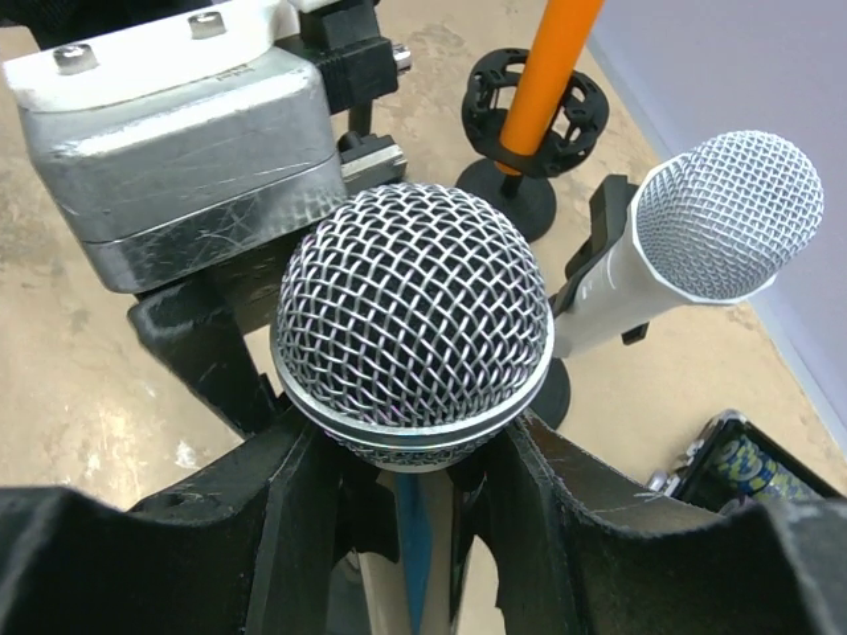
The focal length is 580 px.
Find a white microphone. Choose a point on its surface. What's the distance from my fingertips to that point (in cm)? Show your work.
Where the fingertips would meet: pixel (412, 427), depth ≈ 14.8 cm
White microphone: pixel (710, 218), depth ≈ 15.8 cm
Forward = object depth - fingertip depth = 15.8 - 14.8 = 1.0 cm
Right of the fingertips ≈ 8.2 cm
Down from the fingertips ≈ -5.5 cm
Straight-line distance = √(forward² + right² + down²) = √(1.0² + 8.2² + (-5.5)²) = 9.9 cm
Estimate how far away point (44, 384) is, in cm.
46.9
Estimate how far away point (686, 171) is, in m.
0.163
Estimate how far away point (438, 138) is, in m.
0.646
